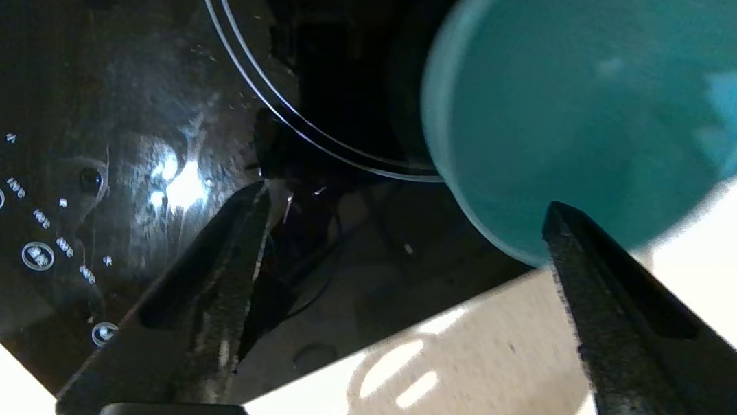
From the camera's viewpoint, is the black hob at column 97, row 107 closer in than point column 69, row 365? Yes.
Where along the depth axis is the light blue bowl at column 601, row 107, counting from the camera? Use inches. 7.2
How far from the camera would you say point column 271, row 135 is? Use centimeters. 18.9
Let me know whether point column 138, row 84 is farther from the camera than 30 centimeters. No.
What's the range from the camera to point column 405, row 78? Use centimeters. 18.8
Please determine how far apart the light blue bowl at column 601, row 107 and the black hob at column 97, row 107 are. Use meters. 0.202
